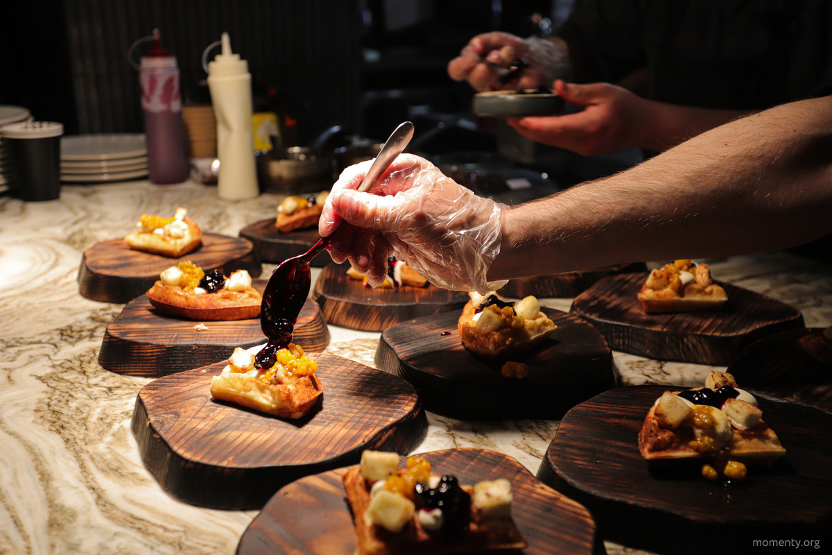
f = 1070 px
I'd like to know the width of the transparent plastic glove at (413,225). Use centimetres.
roughly 13.4 cm
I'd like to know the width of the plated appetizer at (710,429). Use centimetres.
roughly 8.9 cm
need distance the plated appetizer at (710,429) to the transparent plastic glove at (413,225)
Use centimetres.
roughly 25.4 cm
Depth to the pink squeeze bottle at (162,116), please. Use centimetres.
roughly 137.7 cm
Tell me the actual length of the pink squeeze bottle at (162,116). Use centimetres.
roughly 19.9 cm
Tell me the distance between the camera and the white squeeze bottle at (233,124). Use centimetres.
roughly 130.8 cm
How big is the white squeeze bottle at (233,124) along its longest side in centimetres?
roughly 20.3 cm
